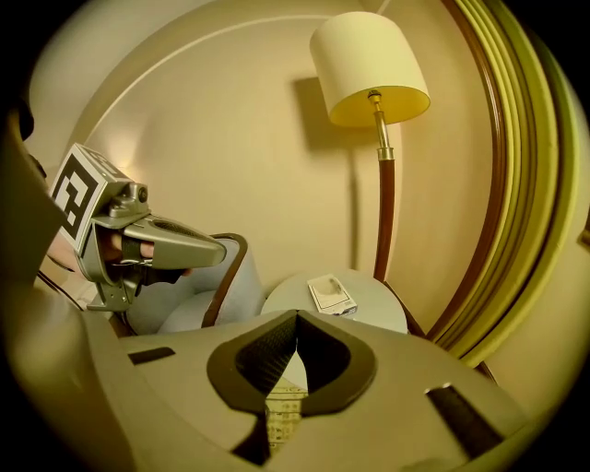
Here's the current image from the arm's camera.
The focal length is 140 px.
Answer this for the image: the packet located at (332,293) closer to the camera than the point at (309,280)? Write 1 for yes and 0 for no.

1

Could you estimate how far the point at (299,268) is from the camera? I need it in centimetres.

99 cm

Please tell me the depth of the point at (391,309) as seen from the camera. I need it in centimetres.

39 cm

